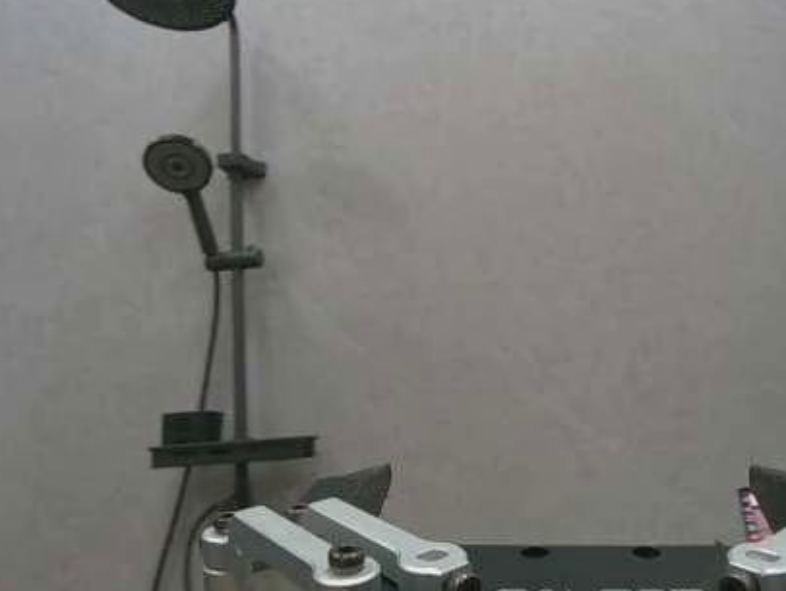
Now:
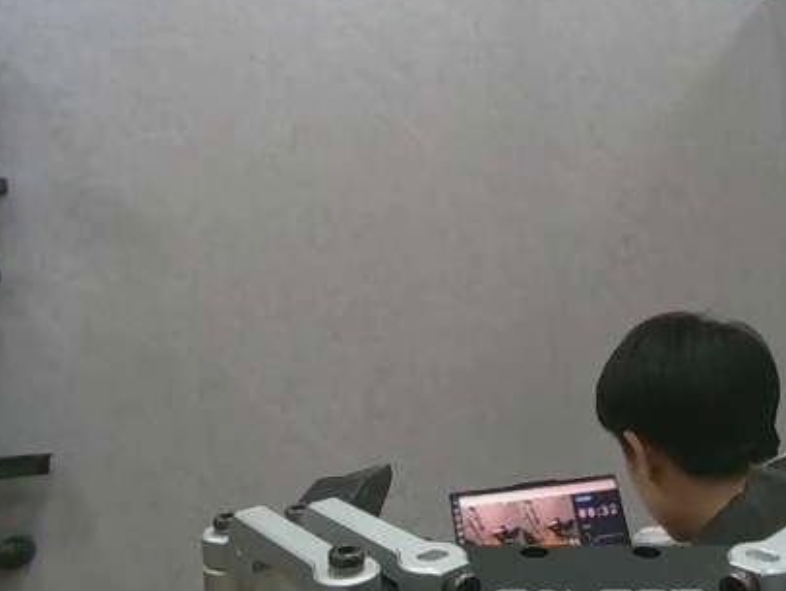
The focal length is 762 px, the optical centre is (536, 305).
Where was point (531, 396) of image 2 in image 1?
out of view
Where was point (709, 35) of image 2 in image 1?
out of view
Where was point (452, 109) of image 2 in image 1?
[710, 42]
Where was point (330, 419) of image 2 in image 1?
[590, 400]
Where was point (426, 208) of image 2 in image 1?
[687, 158]
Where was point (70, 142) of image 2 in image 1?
[319, 120]
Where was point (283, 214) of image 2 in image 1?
[530, 176]
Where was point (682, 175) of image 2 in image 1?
out of view
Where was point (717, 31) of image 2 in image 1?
out of view
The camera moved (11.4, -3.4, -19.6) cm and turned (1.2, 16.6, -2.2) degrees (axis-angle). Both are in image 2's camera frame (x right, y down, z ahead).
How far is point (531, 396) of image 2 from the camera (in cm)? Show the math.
Match in image 1: out of view, so can't triangulate
Depth by eye: about 171.3 cm
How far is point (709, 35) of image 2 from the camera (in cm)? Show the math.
Match in image 1: out of view, so can't triangulate
Depth by eye: about 195.7 cm
